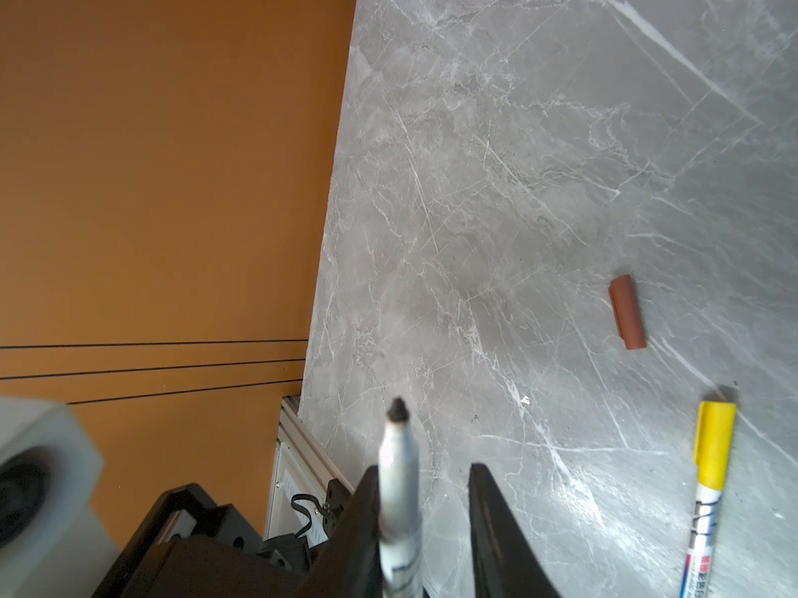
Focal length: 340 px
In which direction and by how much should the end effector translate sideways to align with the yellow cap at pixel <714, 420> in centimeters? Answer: right 15 centimetres
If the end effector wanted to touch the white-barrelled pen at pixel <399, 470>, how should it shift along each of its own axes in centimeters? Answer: left 0 centimetres / up 3 centimetres / back 2 centimetres
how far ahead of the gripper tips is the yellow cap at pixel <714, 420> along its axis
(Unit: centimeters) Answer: 6 centimetres
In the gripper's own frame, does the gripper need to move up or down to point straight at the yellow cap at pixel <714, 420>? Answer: down
